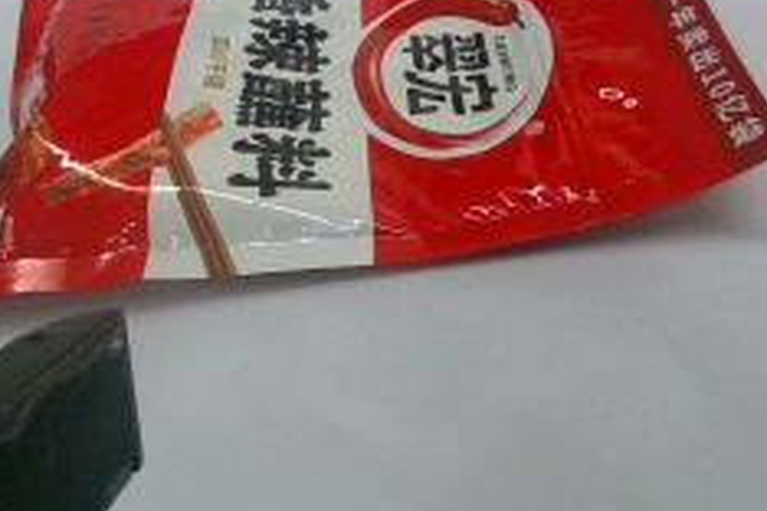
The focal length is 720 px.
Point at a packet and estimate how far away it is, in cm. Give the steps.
Pixel: (440, 99)
Endpoints: (6, 147), (730, 45)
Span in pixels = √((730 - 6)² + (147 - 45)²) = 731 px
True span ≈ 19.9 cm
Depth = focal length × true span / span in pixels = 720 × 19.9 / 731 = 19.6 cm
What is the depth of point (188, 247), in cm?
18.4
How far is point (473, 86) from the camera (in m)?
0.216
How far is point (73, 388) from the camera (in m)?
0.075
